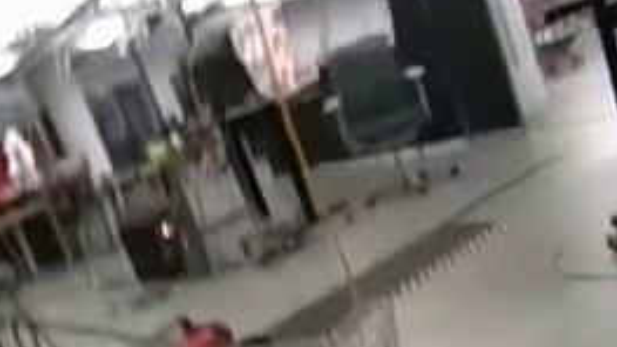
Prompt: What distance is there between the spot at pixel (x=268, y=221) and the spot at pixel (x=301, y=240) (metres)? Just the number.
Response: 0.34

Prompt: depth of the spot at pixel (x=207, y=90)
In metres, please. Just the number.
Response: 5.53

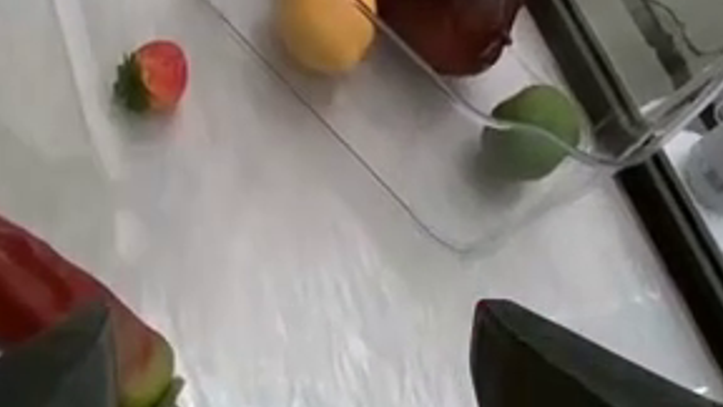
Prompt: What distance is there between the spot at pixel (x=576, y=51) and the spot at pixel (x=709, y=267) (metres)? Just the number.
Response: 0.15

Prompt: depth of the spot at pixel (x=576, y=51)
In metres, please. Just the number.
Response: 0.53

